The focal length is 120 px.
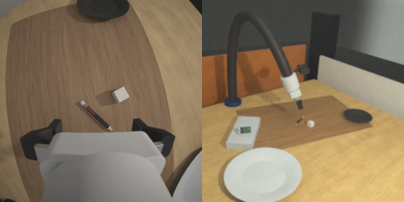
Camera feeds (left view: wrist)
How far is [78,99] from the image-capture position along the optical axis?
250 millimetres

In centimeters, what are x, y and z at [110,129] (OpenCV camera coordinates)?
(1.9, 5.5, 24.1)

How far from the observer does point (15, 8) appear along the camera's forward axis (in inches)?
10.81

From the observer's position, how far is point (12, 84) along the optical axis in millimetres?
245

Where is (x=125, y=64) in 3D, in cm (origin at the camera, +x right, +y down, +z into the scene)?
(5.7, -8.0, 26.5)

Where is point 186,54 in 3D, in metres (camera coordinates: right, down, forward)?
(0.251, -0.132, 0.282)

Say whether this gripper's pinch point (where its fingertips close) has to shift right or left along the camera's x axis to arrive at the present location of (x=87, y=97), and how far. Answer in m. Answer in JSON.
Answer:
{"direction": "left", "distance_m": 0.023}

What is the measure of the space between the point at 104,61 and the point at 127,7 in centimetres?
18.1

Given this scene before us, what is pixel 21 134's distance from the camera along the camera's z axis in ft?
0.768

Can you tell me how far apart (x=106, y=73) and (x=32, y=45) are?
8.02 inches

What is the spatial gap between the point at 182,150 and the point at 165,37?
30.0 centimetres

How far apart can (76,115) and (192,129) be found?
0.294m

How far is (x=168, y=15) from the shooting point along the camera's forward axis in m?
0.297

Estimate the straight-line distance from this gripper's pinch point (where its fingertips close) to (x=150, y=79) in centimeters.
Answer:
18.4

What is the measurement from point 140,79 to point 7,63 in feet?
1.109

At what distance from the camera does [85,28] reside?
27.1 centimetres

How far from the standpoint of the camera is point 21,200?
0.210 metres

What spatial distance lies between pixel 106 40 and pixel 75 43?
0.240 feet

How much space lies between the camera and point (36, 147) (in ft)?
0.288

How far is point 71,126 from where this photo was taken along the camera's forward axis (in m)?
0.243
